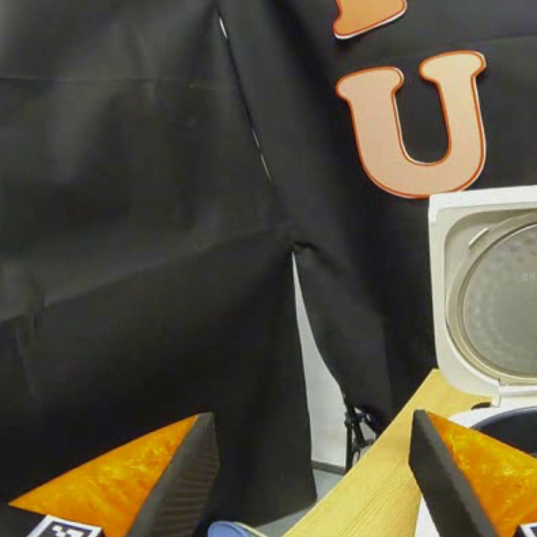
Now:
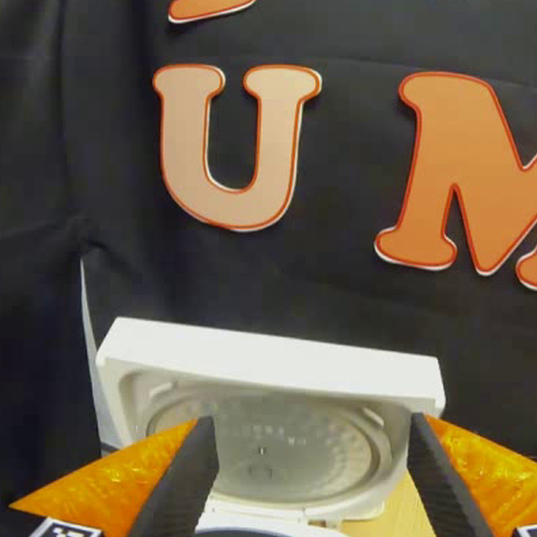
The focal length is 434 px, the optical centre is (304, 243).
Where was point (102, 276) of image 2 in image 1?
[313, 274]
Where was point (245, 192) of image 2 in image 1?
[444, 161]
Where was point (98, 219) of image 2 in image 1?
[303, 222]
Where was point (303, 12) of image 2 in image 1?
[445, 11]
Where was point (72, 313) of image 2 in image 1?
[288, 312]
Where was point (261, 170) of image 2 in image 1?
[454, 139]
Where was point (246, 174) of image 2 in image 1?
[442, 146]
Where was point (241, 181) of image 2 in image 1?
[438, 153]
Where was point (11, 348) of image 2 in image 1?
[242, 343]
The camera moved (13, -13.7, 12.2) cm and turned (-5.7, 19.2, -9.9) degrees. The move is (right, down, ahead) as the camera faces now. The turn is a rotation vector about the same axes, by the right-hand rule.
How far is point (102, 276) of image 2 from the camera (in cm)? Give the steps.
Same point in image 1: (313, 274)
Lens distortion: too large to triangulate
Depth ≈ 93.9 cm
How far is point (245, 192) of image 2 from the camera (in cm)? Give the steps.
Same point in image 1: (444, 161)
Lens distortion: too large to triangulate
Depth ≈ 71.2 cm
